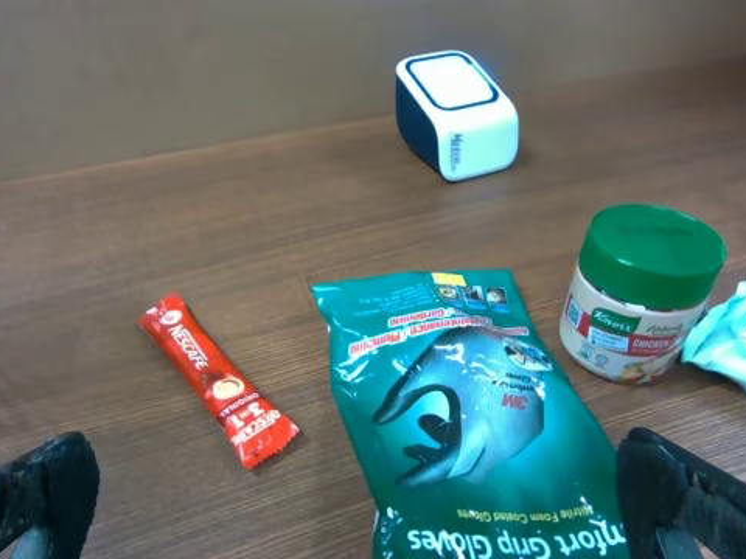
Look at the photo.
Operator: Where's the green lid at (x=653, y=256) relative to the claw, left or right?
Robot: right
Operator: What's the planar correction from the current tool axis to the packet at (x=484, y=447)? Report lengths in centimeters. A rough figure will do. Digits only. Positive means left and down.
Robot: [-6, 11]
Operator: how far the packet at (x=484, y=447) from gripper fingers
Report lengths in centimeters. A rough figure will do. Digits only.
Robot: 17
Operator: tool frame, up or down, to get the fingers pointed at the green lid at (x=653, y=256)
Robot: down
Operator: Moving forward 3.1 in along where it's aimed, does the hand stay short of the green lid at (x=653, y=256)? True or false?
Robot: True
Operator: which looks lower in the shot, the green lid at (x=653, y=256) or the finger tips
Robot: The finger tips
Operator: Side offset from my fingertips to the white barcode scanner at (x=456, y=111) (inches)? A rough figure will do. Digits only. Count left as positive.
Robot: -4
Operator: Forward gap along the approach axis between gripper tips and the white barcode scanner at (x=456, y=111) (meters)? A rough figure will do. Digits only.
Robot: 0.42
